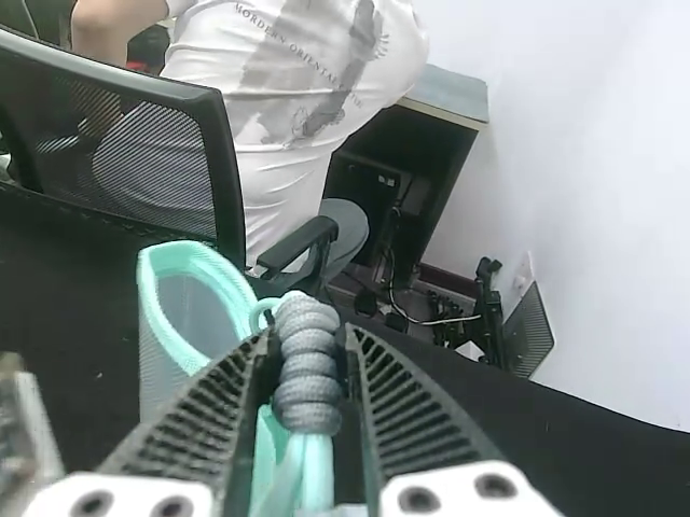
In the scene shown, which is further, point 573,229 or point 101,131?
point 573,229

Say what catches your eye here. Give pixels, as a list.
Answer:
- pouch [178,312]
- black mesh office chair [130,141]
- grey braided zipper cord [307,372]

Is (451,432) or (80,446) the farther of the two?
(80,446)

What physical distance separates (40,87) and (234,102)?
0.23 metres

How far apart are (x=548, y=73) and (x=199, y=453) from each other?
4.330 ft

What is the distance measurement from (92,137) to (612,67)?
1.01 meters

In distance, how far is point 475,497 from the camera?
0.248ft

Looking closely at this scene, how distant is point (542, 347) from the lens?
1014 mm

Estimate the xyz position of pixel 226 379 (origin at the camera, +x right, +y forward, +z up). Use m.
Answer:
(-0.024, 0.106, -0.027)

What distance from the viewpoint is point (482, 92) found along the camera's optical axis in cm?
132.9

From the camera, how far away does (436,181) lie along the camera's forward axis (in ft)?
4.17

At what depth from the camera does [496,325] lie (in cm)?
120.6

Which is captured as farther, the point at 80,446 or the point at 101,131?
the point at 101,131

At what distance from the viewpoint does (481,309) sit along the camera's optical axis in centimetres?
128.4

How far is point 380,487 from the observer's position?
7.9cm

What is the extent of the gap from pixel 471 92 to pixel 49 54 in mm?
1067

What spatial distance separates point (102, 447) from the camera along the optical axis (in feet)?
1.16

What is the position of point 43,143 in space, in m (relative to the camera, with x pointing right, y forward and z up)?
(-0.347, 0.578, 0.128)
